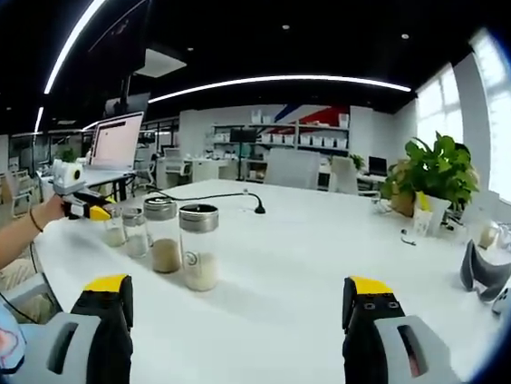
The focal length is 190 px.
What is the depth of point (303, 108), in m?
4.882
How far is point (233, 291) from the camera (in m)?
0.264
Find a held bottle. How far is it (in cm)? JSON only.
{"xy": [114, 231], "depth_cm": 34.5}
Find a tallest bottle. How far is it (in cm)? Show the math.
Pixel: (197, 246)
Edges: (181, 247), (214, 247)
Size in pixels = 214 - 181 = 33 px
True size ~ 4.6 cm
Distance = focal length * true size / size in pixels = 190 * 4.6 / 33 = 26.5 cm
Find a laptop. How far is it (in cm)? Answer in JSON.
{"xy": [114, 139], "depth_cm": 69.3}
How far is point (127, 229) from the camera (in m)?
0.317
